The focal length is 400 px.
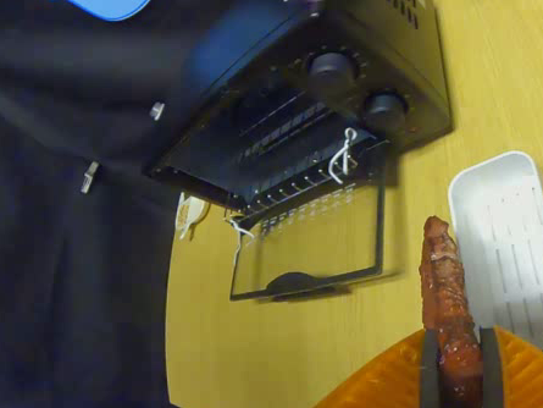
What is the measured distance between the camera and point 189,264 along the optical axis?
82.0 centimetres

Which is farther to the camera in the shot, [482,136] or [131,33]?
[131,33]

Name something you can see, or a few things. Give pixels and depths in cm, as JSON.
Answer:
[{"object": "toaster oven", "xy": [310, 71], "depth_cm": 28.0}]

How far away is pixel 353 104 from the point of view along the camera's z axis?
0.32 metres

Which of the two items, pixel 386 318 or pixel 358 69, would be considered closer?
pixel 358 69

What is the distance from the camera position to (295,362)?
431 millimetres

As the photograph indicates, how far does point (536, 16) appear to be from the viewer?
0.30 meters

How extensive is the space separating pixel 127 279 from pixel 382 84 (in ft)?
3.45

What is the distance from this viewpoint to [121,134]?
3.544 ft

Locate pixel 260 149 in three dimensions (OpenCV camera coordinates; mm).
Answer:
(-17, -85, 563)

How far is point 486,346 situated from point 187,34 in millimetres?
935

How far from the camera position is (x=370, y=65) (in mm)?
279

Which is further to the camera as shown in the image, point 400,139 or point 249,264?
point 249,264

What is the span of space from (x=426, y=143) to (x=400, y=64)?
120mm

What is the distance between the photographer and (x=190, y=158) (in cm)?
52.3

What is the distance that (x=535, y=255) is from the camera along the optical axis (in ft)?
0.74

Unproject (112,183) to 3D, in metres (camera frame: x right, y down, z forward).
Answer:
(-0.509, -0.055, 1.175)

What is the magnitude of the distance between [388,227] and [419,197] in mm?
47
